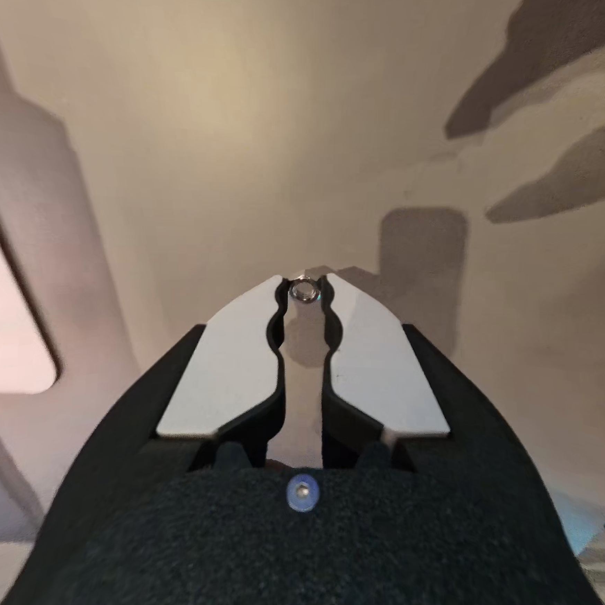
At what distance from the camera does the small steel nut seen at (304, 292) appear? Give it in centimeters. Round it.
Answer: 14 centimeters
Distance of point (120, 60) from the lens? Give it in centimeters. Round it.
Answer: 13 centimeters
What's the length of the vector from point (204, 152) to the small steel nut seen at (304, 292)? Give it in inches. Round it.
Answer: 4 inches
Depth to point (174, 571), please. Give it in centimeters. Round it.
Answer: 4 centimeters
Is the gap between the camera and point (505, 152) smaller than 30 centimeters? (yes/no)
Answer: yes
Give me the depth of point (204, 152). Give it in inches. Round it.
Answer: 6 inches
